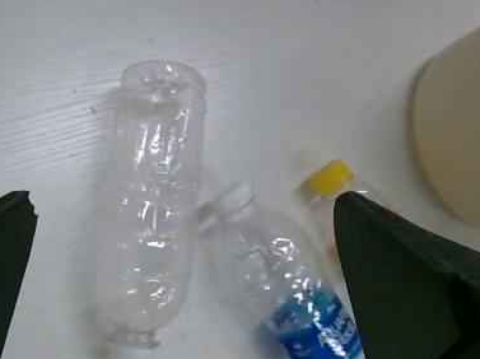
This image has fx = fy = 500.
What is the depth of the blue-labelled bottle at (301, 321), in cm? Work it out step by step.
Actual size ≈ 5.3 cm
Endpoints: (276, 337), (339, 298)
Apparent size = √((339 − 276)² + (337 − 298)²) = 74 px
Distance = focal length × actual size / apparent size = 500 × 5.3 / 74 = 35.8 cm
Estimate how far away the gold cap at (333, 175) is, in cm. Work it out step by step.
Actual size ≈ 3.2 cm
Endpoints: (314, 189), (347, 167)
Apparent size = √((347 − 314)² + (189 − 167)²) = 40 px
Distance = focal length × actual size / apparent size = 500 × 3.2 / 40 = 40.0 cm
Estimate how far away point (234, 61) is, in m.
0.430
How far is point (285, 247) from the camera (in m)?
0.373
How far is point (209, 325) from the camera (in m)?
0.374
